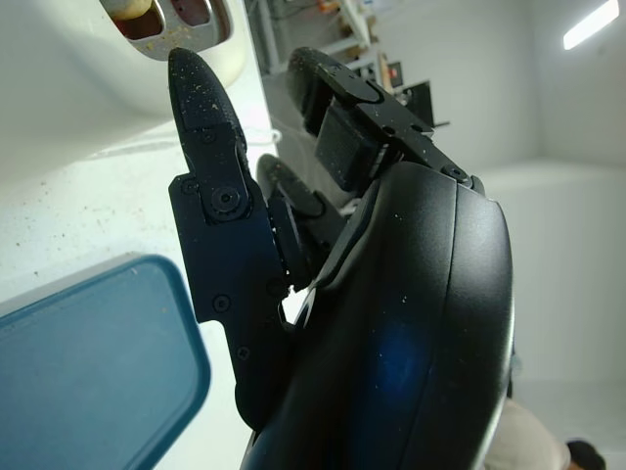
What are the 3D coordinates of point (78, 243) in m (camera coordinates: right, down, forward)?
(-0.170, 0.010, 0.222)

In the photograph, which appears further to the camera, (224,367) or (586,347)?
(586,347)

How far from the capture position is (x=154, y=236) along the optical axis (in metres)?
0.284

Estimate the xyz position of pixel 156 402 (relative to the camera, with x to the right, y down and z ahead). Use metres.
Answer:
(-0.133, 0.159, 0.268)

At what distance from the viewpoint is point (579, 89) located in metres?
2.620

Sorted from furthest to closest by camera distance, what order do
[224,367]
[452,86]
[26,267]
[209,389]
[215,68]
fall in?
[452,86] → [224,367] → [209,389] → [26,267] → [215,68]

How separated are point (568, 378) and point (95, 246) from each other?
13.457 feet

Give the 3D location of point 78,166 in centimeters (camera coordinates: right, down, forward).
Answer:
(-17.4, -4.9, 22.8)

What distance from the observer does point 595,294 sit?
2.597 meters

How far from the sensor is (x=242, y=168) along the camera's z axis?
76 millimetres

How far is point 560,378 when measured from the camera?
2.860 m

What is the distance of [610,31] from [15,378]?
3626 millimetres

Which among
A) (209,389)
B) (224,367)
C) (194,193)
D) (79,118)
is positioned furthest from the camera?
(224,367)

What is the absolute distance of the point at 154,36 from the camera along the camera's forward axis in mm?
117

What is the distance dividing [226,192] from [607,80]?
3623 mm

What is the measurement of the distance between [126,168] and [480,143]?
3.808m

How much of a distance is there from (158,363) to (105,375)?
51mm

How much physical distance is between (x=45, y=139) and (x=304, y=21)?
8.631 ft

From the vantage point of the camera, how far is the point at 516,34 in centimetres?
289.0

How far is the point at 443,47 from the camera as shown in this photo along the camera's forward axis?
3039 mm

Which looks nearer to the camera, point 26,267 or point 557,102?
point 26,267

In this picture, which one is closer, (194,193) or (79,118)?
(194,193)

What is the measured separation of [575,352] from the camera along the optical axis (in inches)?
108.53
